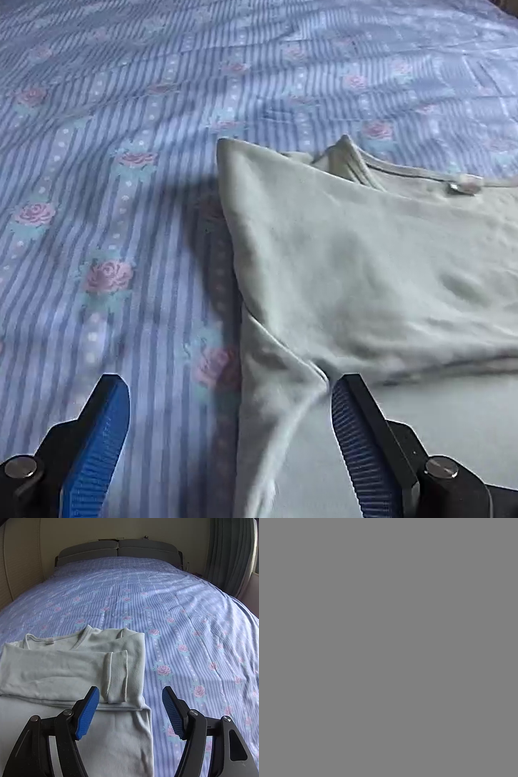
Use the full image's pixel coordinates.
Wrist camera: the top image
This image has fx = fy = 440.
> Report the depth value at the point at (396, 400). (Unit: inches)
It's about 6.5 in away.
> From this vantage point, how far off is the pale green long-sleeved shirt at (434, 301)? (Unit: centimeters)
Depth: 19.2 cm.
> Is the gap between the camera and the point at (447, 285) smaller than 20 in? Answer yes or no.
Yes
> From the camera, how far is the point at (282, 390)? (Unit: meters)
Close to 0.155 m.
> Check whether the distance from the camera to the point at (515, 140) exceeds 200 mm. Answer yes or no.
Yes
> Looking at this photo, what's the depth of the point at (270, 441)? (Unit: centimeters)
14.2 cm, roughly.
